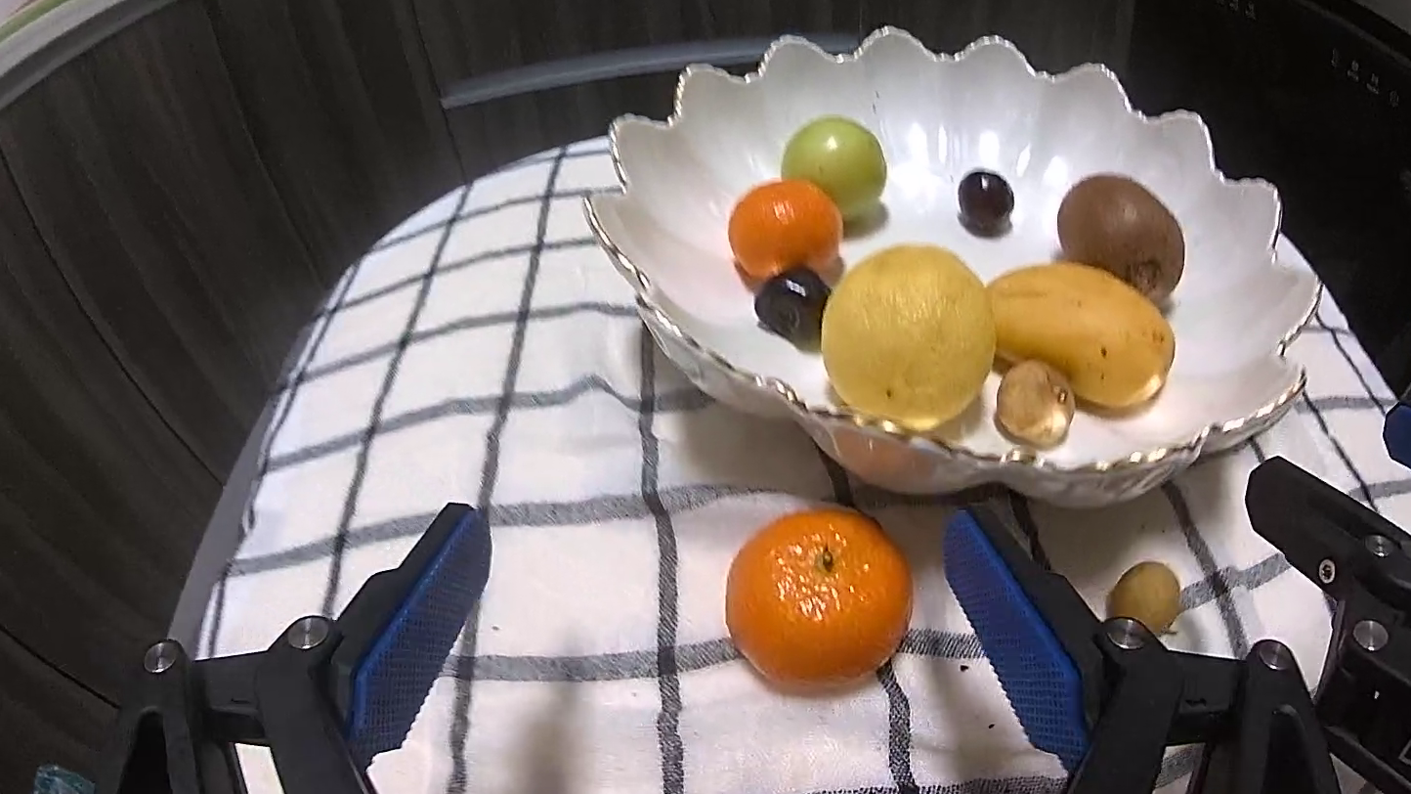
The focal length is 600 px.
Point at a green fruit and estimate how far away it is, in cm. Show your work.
Position in the image: (833, 165)
Edge pixels: (797, 130), (880, 199)
Apparent size = √((880 − 797)² + (199 − 130)²) = 108 px
Real size ≈ 4.9 cm
Depth = focal length × real size ÷ apparent size = 600 × 4.9 ÷ 108 = 27.2 cm
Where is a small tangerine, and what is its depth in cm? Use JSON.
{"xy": [785, 229], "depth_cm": 22.7}
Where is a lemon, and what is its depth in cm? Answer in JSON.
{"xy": [907, 336], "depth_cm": 15.8}
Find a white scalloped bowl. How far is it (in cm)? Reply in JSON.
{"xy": [1213, 227], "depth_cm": 19.9}
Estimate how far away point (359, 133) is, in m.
0.777
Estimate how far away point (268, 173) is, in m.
0.803
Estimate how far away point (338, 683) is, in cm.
5.8
